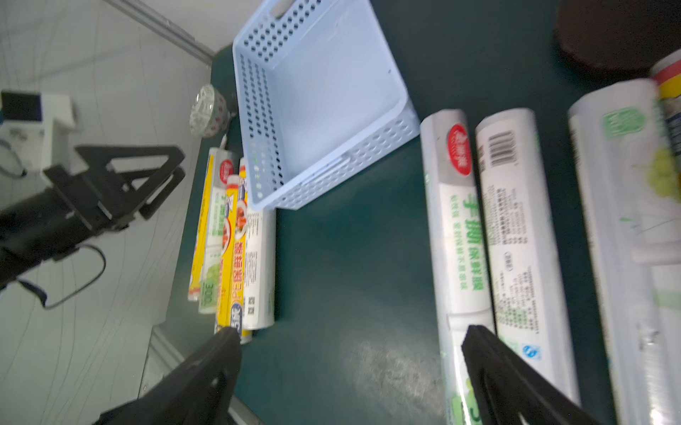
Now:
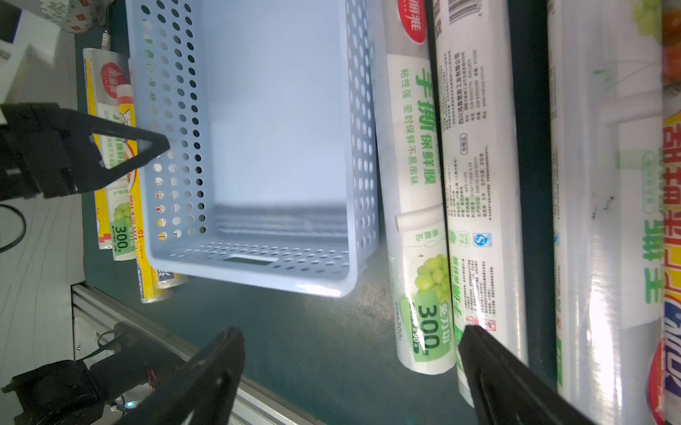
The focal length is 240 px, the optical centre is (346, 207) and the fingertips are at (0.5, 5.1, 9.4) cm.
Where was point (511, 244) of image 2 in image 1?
[562, 361]
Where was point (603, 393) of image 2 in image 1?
out of view
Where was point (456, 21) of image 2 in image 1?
[497, 165]
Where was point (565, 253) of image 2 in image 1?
[619, 379]
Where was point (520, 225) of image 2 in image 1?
[570, 343]
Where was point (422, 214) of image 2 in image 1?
[472, 317]
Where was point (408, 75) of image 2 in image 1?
[457, 199]
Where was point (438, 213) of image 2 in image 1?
[488, 317]
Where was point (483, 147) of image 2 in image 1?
[526, 267]
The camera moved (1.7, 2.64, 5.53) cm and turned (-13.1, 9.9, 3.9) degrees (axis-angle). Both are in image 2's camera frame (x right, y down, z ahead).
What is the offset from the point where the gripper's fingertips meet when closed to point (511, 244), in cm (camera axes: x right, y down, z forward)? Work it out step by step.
In image 1: (562, 361)
Lens distortion: small, but non-square pixels can throw off triangulation
Depth by eye ~ 16.4 cm
Right of the camera = (x - centre x) * depth / focal length = (511 - 346) * 16.4 / 240 = 11.3 cm
Down from the camera = (y - centre y) * depth / focal length = (244 - 207) * 16.4 / 240 = 2.5 cm
Offset = (right, down, depth) - fingertips = (11.3, 2.5, 16.4) - (0.5, 5.1, 9.4) = (10.8, -2.6, 7.0) cm
Would closing now pinch that exact spot? no
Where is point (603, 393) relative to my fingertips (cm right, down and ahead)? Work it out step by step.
In image 1: out of view, so can't triangulate
Depth by eye ~ 14.2 cm
Right of the camera ~ 15.3 cm
Down from the camera ~ 10.4 cm
Offset = (right, down, depth) - fingertips = (15.3, 10.4, 14.2) - (0.5, 5.1, 9.4) = (14.8, 5.3, 4.8) cm
Would closing now pinch that exact spot? no
